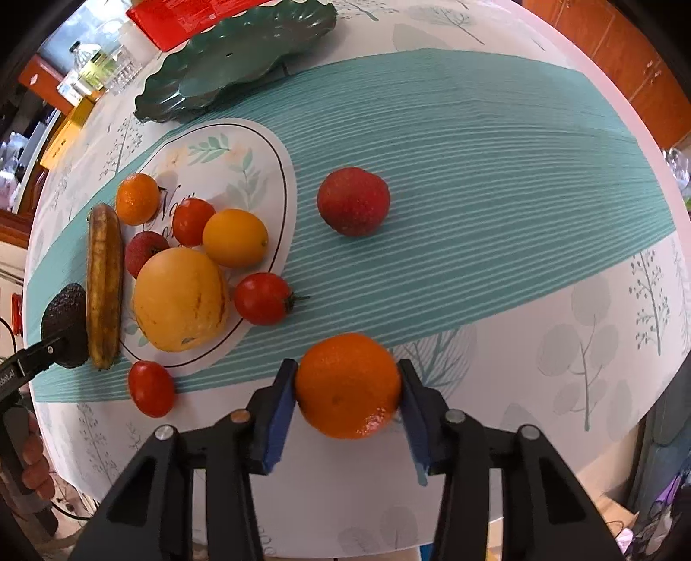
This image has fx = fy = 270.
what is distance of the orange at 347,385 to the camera ~9.5 cm.
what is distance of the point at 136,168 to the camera ~17.4 cm.
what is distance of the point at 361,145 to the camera ~14.4 cm.
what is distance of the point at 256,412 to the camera ~7.9 cm.
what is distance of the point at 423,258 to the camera ~13.2 cm.
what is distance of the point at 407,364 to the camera ~10.7 cm.
